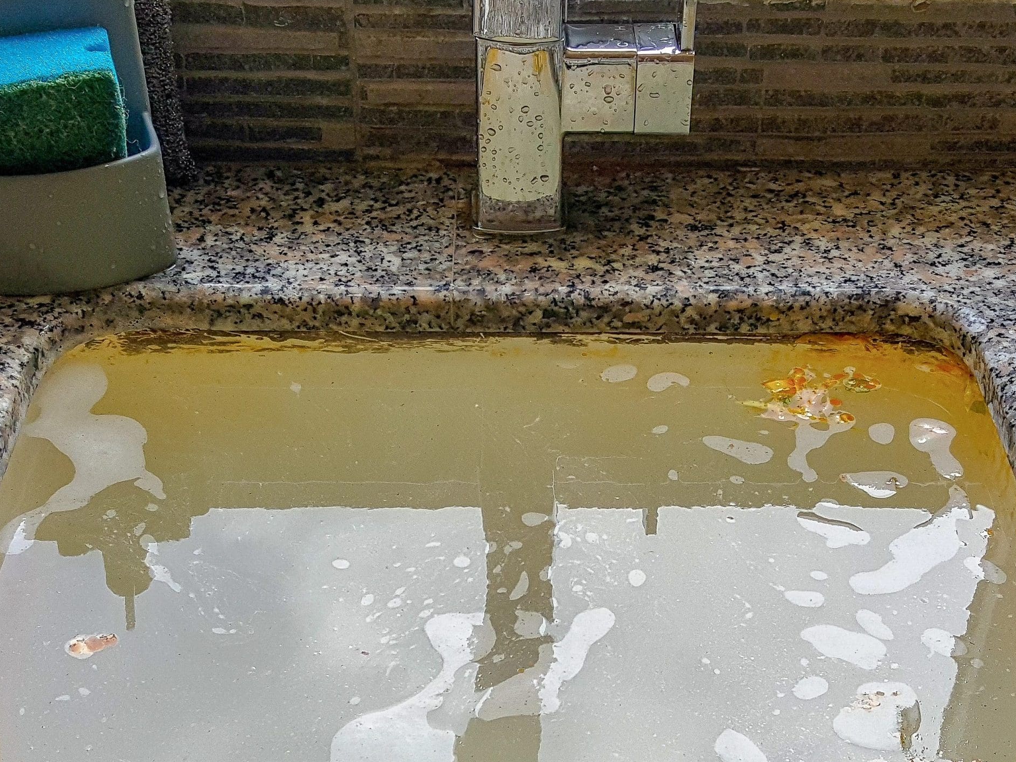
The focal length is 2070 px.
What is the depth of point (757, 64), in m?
1.11
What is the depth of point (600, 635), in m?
0.85
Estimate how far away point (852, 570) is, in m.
0.88
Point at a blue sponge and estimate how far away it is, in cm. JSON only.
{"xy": [39, 102], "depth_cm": 92.7}
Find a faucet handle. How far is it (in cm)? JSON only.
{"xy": [662, 80], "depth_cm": 100.2}
